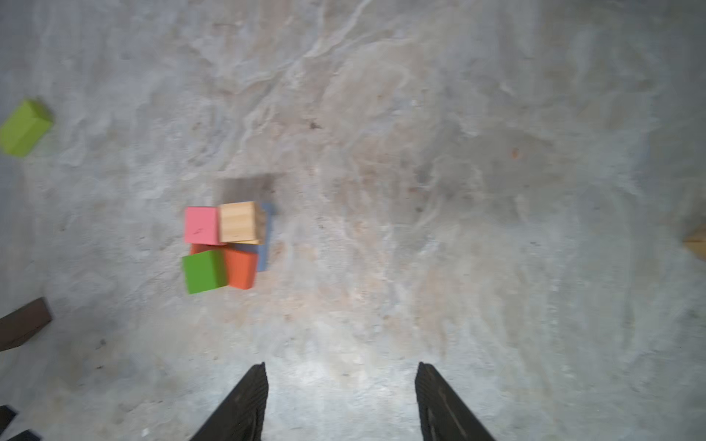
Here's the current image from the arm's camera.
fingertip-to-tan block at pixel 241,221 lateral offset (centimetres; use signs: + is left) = 8
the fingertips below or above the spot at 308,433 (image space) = above
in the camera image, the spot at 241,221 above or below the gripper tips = above
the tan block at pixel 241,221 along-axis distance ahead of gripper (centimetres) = 12
